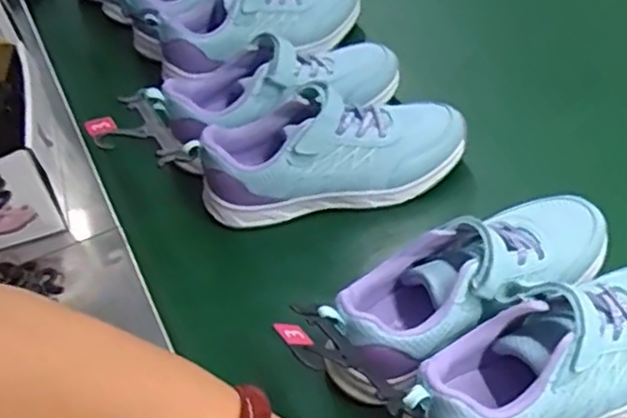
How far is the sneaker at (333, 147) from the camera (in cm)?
62.6
